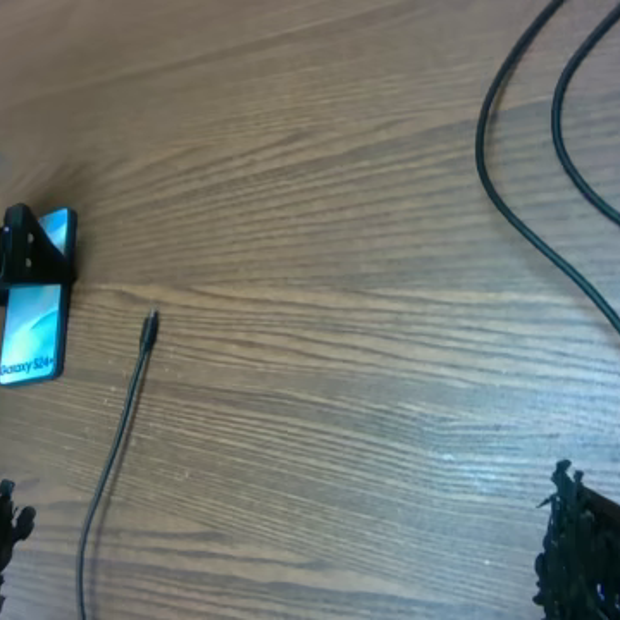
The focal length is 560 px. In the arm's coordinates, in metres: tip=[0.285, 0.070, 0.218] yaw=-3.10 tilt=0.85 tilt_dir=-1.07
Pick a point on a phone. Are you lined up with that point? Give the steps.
Phone: at (37, 317)
Where the gripper would land if lowered vertically: (483, 493)
Offset right in the picture ≈ -0.354 m
Offset up in the picture ≈ 0.141 m
Picture right, in the arm's axes = (cos(yaw), sin(yaw)) = (cos(-3.10), sin(-3.10)) = (-0.999, -0.042)
Picture up, in the arm's axes = (-sin(yaw), cos(yaw)) = (0.042, -0.999)
Move = offset right × picture right + offset up × picture up = -0.354 × (-0.999, -0.042) + 0.141 × (0.042, -0.999) = (0.360, -0.126) m
Goal = tip + move = (0.285, 0.070) + (0.360, -0.126) = (0.645, -0.056) m
Distance to move = √(0.360² + (-0.126)²) = 0.381 m
Lined up (within 0.02 m)? 0.381 ≥ 0.02, so no
